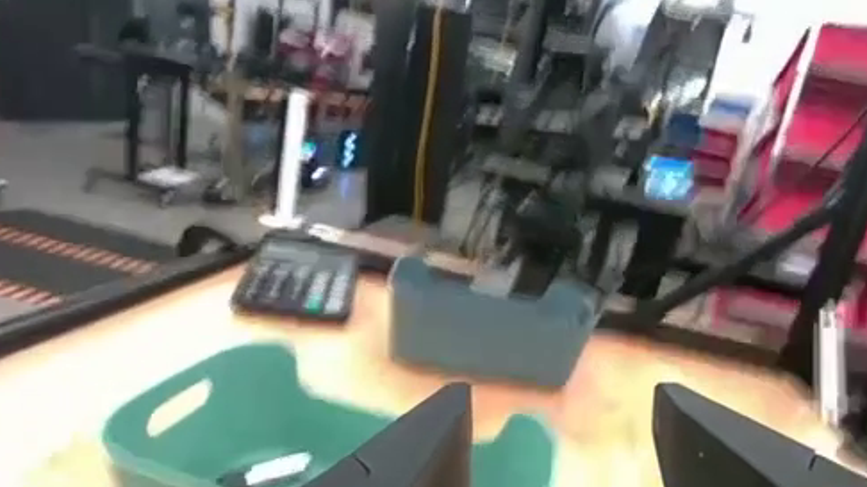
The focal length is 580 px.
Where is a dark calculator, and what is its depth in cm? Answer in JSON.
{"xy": [300, 277], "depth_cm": 64.2}
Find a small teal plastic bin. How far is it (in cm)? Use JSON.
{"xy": [466, 332], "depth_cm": 53.0}
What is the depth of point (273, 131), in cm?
475.7
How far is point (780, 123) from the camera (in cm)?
238.0
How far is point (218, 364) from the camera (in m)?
0.332
